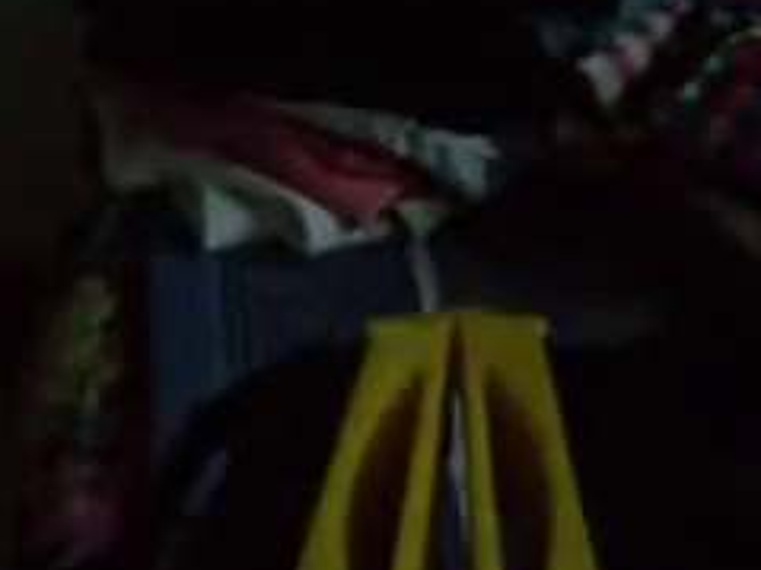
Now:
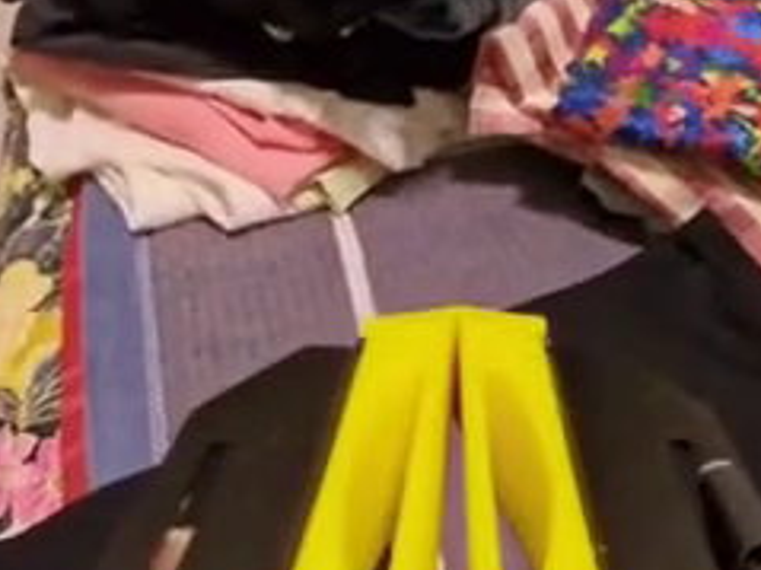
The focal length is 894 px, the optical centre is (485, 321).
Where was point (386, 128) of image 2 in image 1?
[469, 159]
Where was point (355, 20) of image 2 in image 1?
[440, 46]
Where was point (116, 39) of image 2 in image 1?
[192, 56]
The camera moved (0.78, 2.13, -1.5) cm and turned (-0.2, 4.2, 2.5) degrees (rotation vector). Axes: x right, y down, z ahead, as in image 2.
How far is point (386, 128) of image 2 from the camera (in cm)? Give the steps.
Same point in image 1: (469, 159)
Lens distortion: small
Corrected for the turn = (469, 159) rotated by (0.2, -4.2, -2.5) degrees = (396, 157)
Parallax in y = 157 − 128 = 29 px
Pixels from centre = 157 − 321 = -164 px
Depth = (focal length × move down − pixels from centre × move ahead) / parallax = (894 × 2.13 − (-164) × (-1.5)) / 29 = (1904.22 − 246) / 29 = 1658.22 / 29 = 57.2 cm
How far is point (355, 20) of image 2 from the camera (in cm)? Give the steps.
Same point in image 1: (440, 46)
Lens distortion: too large to triangulate
Estimated depth ≈ 52.9 cm
